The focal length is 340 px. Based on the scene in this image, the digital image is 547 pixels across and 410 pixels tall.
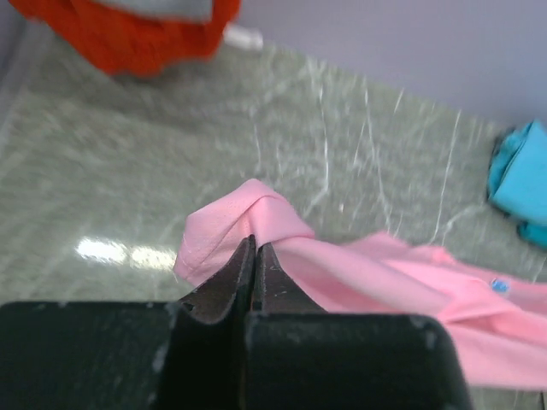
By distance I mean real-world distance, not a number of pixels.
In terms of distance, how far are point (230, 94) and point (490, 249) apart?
575 mm

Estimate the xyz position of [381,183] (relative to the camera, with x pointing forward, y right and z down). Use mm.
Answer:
(611, 200, -44)

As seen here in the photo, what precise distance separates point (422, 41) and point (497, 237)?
16.05 inches

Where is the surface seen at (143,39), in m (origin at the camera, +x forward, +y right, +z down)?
(0.366, -0.142, -0.185)

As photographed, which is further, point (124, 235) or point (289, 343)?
point (124, 235)

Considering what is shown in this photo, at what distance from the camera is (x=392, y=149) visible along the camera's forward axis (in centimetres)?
63.9

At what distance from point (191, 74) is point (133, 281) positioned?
1.112 ft

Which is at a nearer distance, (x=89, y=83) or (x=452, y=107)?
(x=89, y=83)

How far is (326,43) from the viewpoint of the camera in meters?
0.612

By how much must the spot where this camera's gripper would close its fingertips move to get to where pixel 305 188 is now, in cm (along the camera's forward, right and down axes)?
(40.9, 6.1, -4.9)

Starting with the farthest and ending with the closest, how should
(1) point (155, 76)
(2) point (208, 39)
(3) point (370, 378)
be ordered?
(1) point (155, 76)
(2) point (208, 39)
(3) point (370, 378)

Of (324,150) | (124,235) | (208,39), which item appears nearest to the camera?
(208,39)

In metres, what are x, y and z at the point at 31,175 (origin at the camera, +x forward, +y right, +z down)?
(0.437, -0.319, -0.042)

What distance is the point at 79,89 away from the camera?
0.486 metres

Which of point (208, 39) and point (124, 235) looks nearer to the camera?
point (208, 39)

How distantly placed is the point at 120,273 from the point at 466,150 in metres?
0.697

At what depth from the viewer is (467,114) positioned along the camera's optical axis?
0.735 metres

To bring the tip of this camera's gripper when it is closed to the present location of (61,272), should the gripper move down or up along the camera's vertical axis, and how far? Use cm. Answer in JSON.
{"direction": "down", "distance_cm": 6.5}

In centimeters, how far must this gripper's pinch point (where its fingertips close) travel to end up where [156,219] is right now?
35.8

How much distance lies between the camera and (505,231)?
676 millimetres

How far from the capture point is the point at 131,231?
0.456 metres

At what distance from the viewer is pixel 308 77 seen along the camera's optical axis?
0.624 meters

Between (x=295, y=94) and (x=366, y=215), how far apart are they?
0.825ft

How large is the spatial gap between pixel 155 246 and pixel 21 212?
0.557 feet

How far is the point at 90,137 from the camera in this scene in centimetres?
47.3

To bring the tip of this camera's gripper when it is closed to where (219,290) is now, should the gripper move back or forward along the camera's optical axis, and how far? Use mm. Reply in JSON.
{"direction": "back", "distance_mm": 62}

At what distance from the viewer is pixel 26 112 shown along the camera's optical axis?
45.5 centimetres
